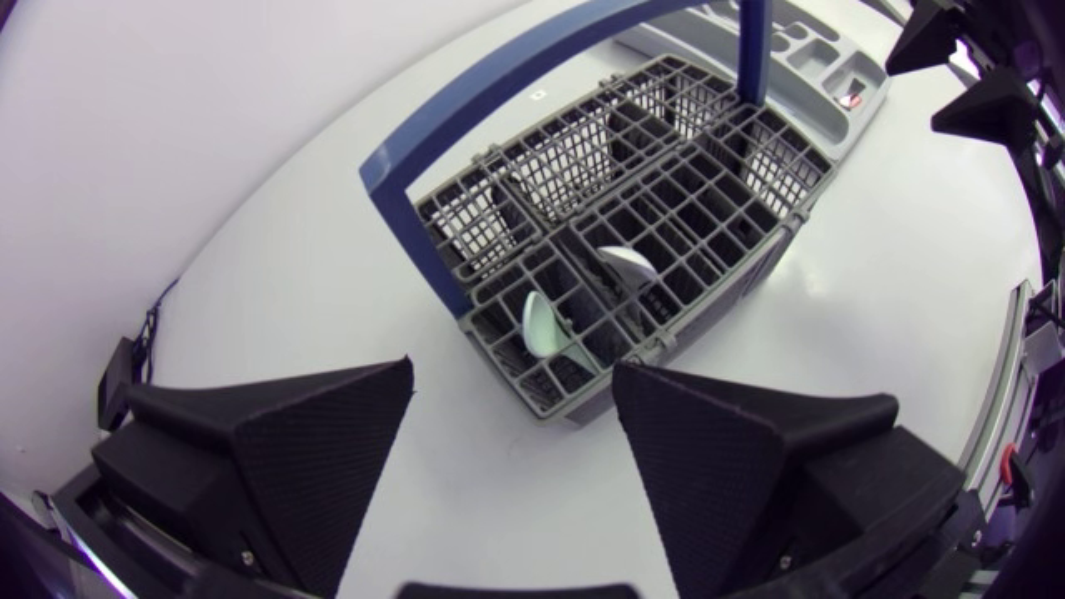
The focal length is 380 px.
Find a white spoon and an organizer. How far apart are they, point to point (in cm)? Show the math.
White spoon: at (544, 338), depth ~ 15.7 cm
Organizer: at (668, 172), depth ~ 18.3 cm
Gap across the image ~ 10.5 cm
Depth gap = 18.3 - 15.7 = 2.6 cm
Total distance = sqrt(gap across the image**2 + depth gap**2) = sqrt(10.5**2 + 2.6**2) = 10.8 cm
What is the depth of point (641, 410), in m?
0.089
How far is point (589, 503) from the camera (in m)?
0.222
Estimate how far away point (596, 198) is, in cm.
18.5
